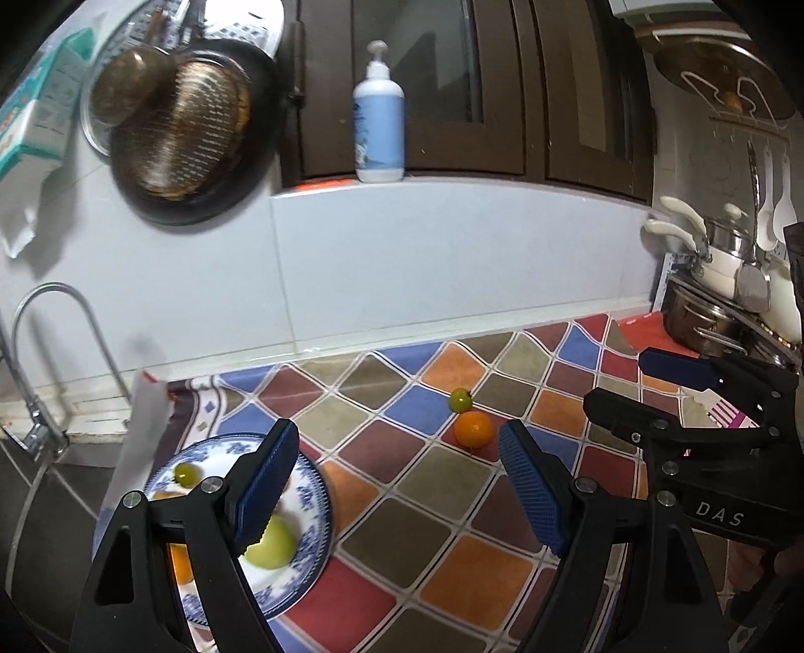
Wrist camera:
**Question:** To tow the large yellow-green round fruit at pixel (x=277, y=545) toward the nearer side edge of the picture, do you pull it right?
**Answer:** no

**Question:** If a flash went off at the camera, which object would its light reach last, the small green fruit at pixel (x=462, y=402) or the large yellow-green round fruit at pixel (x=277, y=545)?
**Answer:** the small green fruit

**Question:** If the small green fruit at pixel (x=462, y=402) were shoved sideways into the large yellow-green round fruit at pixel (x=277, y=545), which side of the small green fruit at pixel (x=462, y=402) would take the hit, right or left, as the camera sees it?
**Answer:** left

